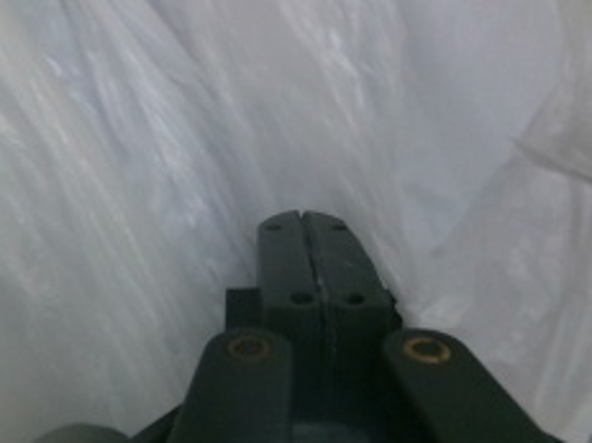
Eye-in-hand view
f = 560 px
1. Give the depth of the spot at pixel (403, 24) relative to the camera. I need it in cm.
approximately 13.9 cm
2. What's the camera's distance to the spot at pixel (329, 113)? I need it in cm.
approximately 13.3 cm
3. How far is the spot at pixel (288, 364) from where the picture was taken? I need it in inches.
approximately 2.7 in
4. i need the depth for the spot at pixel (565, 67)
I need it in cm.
approximately 15.1 cm
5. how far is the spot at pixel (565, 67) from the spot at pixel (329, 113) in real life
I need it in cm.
approximately 6.6 cm
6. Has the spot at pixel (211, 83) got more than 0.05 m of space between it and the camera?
yes
